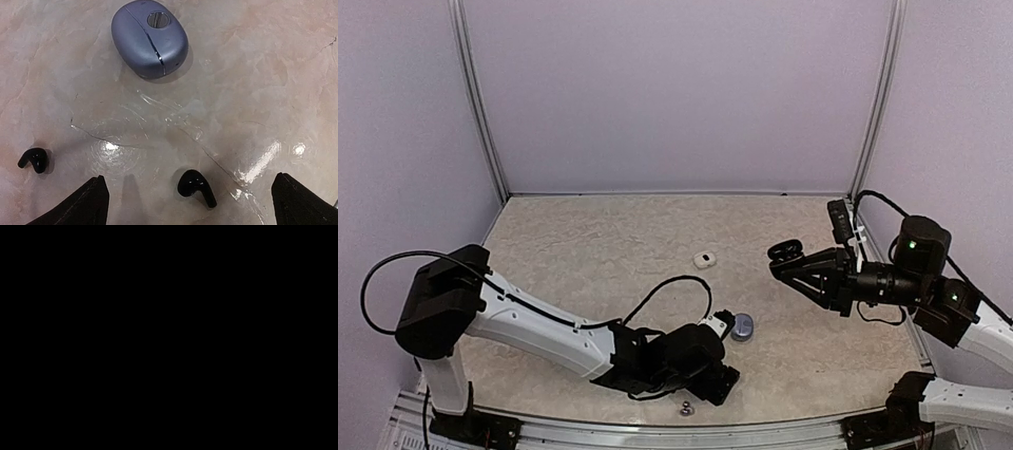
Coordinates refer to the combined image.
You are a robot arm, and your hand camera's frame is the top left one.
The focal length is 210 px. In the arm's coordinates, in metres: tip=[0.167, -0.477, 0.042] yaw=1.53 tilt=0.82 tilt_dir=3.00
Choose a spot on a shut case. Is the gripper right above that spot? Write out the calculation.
Shut case: pixel (150, 37)
Going straight down, the gripper lands at: (185, 183)
Gap right in the picture ~ -0.024 m
Gap up in the picture ~ 0.090 m
Picture right, in the arm's axes = (cos(yaw), sin(yaw)) = (cos(1.53), sin(1.53)) = (0.041, 0.999)
Picture up, in the arm's axes = (-sin(yaw), cos(yaw)) = (-0.999, 0.041)
Move = gap right * picture right + gap up * picture up = -0.024 * (0.041, 0.999) + 0.090 * (-0.999, 0.041) = (-0.091, -0.020) m
Goal = tip + move = (0.167, -0.477) + (-0.091, -0.020) = (0.076, -0.497) m
Length of the move = sqrt((-0.091)**2 + (-0.020)**2) = 0.093 m
Lined up (within 0.02 m)? 0.093 >= 0.02, so no
